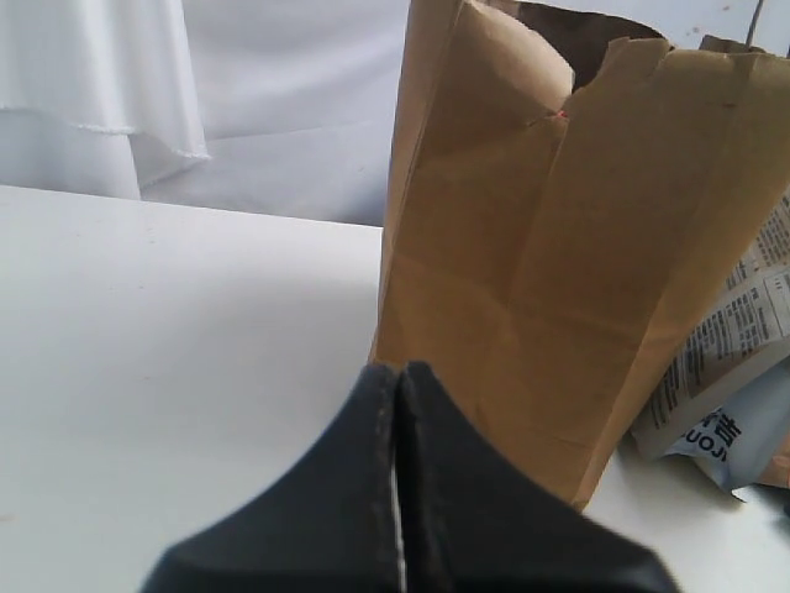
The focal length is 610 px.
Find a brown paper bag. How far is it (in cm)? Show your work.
Position in the image: (565, 231)
Edge pixels: (385, 226), (718, 289)
Size in the image = √((718 − 385)² + (289 − 226)²) = 339 px
Actual size ≈ 17.2 cm
Depth = focal length × actual size ÷ size in the image = 610 × 17.2 ÷ 339 = 30.9 cm
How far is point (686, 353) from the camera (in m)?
0.420
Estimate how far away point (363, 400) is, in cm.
9.7
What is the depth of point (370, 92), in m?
0.788
